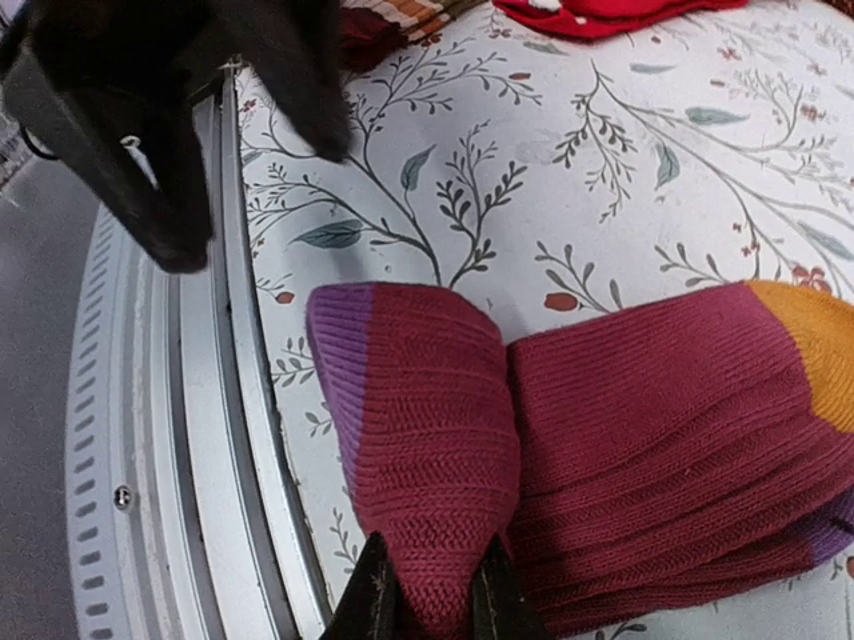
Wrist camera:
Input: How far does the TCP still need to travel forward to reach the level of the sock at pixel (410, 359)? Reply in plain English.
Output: Approximately 0.015m.
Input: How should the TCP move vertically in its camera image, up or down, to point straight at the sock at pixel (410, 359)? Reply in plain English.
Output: The answer is up.
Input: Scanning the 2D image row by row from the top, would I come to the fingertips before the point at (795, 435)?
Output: No.
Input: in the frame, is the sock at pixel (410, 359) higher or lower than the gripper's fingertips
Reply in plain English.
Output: The sock at pixel (410, 359) is higher in the frame.
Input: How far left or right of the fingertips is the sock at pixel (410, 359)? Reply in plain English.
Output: About 0.005m to the left, I think.
